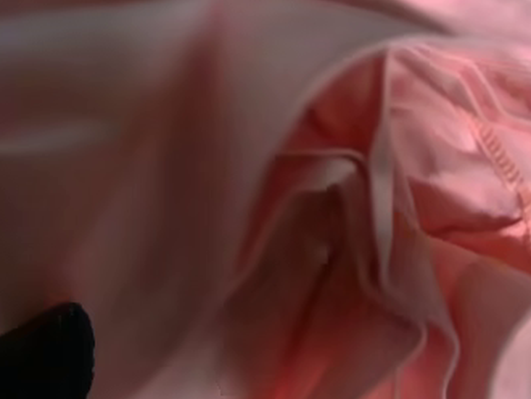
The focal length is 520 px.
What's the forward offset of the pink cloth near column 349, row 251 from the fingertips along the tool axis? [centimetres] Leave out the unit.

3

